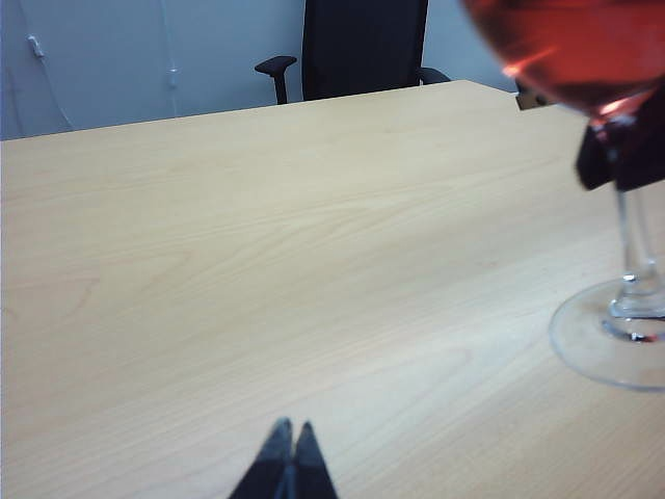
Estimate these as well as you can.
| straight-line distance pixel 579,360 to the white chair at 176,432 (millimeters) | can't see any white chair |
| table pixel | 261,261 |
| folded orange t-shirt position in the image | not found |
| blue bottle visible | no |
